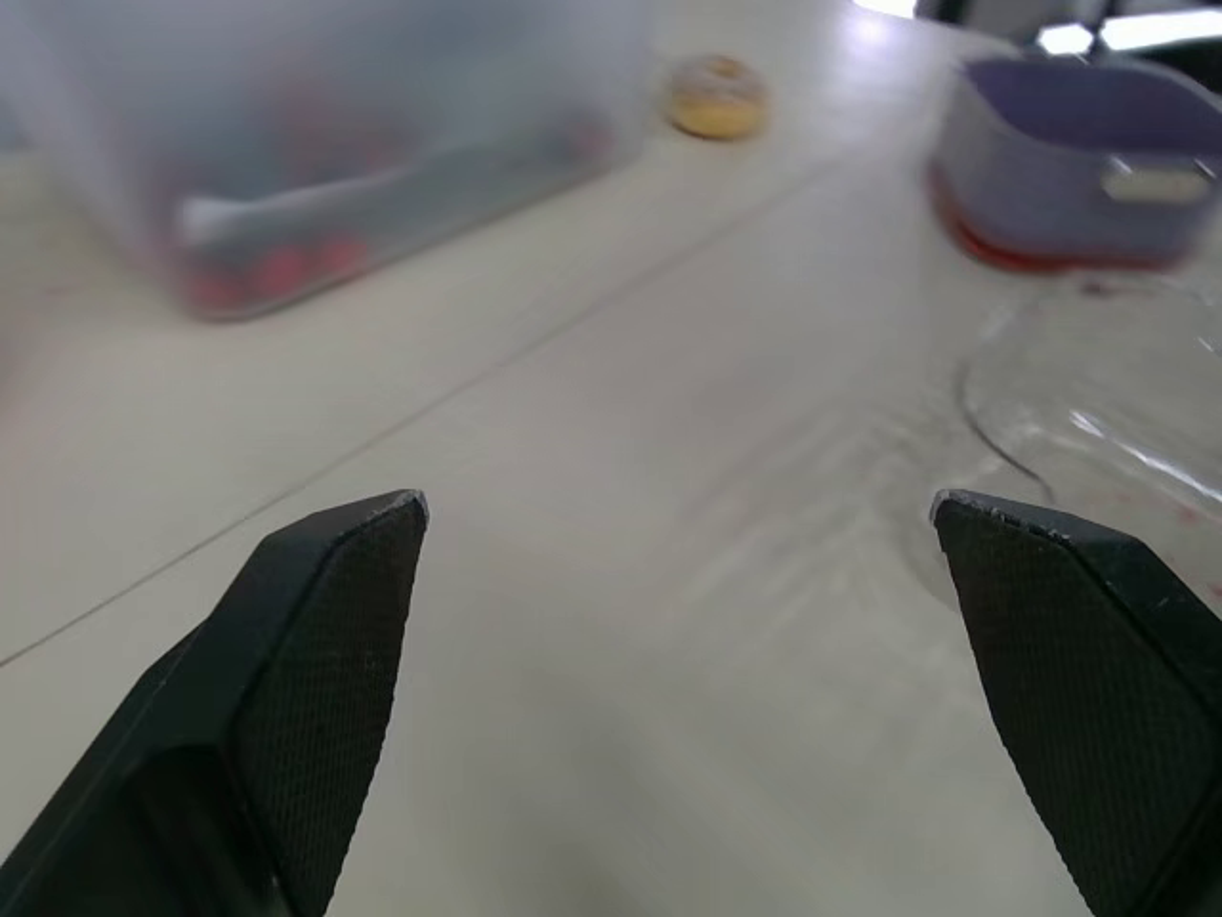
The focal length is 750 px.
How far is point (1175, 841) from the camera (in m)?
0.060
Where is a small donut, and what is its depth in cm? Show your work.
Position in the image: (718, 96)
Edges: (671, 97), (766, 97)
Size in pixels = 766 - 671 = 95 px
Physical size: about 7.3 cm
Distance from the camera = focal length * physical size / size in pixels = 750 * 7.3 / 95 = 57.6 cm
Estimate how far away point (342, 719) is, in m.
0.071
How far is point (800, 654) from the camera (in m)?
0.255
